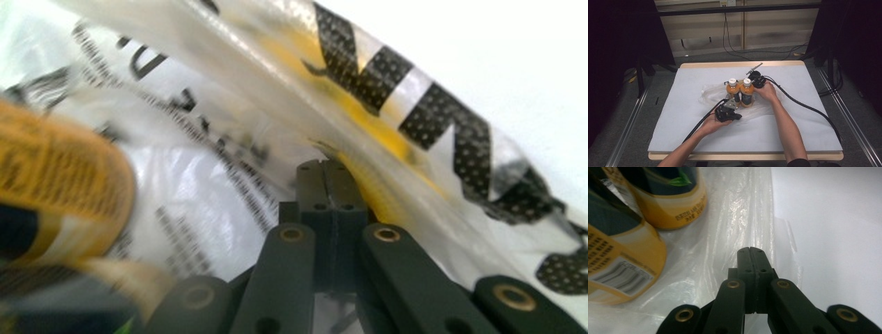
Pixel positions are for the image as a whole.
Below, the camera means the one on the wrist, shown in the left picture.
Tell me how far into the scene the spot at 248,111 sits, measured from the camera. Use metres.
about 0.143 metres
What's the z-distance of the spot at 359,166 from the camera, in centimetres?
about 11.0 centimetres
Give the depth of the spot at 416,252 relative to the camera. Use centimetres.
about 6.4 centimetres
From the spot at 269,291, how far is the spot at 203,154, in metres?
about 0.113 metres
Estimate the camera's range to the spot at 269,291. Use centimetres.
about 5.3 centimetres
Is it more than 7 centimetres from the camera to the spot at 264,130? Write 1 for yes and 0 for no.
1
